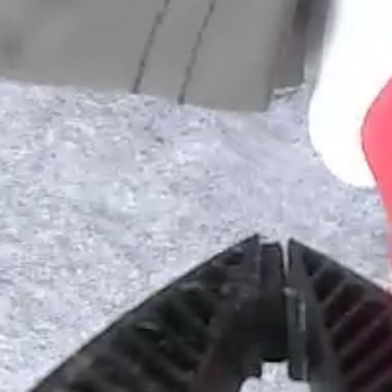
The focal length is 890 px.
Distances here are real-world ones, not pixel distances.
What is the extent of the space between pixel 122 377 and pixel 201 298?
0.019 meters

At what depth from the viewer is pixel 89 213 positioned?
0.635 feet

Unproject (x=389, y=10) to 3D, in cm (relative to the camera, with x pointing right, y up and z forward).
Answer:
(2.7, 2.6, 12.4)

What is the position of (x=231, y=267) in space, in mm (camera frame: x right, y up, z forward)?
(5, -10, 129)

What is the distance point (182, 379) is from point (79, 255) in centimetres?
10.1

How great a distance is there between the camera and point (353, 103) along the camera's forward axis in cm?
13.4

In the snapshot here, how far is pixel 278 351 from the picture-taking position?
5.10 inches

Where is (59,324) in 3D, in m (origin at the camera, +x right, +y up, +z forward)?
(-0.031, -0.030, 0.219)

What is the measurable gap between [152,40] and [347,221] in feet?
0.175

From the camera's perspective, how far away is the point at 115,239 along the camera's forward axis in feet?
0.645

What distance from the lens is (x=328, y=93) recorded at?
13.8 centimetres

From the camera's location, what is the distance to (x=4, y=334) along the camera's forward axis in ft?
0.743

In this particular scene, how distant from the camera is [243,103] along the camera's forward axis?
156 millimetres

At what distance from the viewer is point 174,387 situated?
10.4cm

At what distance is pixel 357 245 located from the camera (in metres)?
0.181
